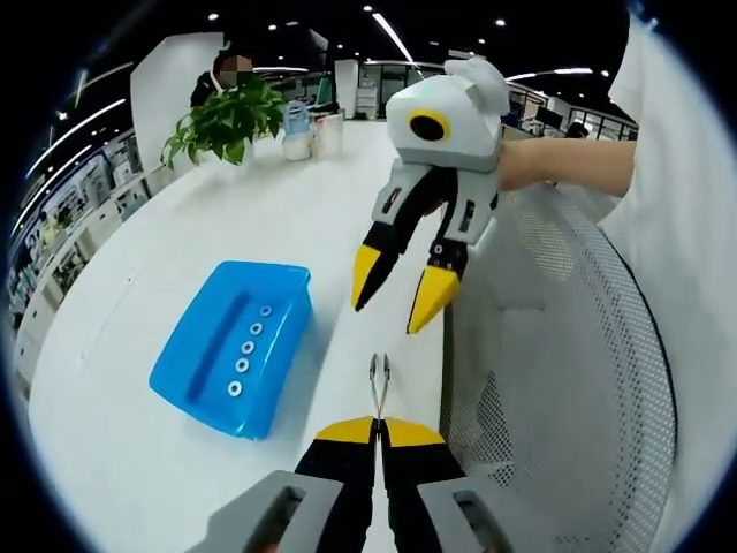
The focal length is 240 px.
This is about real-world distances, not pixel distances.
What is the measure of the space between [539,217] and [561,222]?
3.4 centimetres

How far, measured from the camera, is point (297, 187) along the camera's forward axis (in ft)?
1.64

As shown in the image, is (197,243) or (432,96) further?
(197,243)

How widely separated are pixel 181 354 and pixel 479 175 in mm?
306

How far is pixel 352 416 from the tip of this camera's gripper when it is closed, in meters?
0.09

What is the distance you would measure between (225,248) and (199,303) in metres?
0.18

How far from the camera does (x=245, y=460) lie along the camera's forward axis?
0.15m

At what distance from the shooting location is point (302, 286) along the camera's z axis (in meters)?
0.22

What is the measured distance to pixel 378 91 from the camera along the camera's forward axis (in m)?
4.12

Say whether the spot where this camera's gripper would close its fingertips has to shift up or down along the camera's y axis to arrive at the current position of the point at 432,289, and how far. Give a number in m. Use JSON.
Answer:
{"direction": "up", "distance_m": 0.065}

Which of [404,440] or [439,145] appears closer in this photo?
[404,440]

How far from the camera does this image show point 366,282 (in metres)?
0.18

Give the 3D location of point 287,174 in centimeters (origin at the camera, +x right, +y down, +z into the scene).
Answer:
(-26.4, -34.4, 56.9)

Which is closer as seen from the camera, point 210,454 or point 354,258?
point 210,454

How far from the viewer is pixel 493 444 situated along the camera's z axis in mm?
166

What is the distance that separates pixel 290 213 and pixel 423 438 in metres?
0.44

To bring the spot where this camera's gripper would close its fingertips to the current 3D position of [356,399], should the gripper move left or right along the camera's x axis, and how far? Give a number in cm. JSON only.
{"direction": "left", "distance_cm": 2.7}

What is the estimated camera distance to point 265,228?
379 mm

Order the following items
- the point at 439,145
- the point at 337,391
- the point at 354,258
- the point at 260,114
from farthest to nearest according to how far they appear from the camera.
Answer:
the point at 260,114 → the point at 354,258 → the point at 337,391 → the point at 439,145

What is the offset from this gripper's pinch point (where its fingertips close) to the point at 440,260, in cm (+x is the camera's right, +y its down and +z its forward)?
(3.3, -8.3, 3.7)

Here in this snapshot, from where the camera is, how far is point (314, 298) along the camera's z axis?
0.907ft

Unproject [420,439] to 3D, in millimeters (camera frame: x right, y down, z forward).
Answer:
(15, 54, 82)

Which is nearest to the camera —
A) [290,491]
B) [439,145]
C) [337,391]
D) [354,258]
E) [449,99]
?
[290,491]

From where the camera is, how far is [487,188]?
14.6cm

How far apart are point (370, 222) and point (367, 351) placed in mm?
238

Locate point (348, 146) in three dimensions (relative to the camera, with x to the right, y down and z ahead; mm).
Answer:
(-130, -570, 773)

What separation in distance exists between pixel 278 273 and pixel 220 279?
0.244 feet
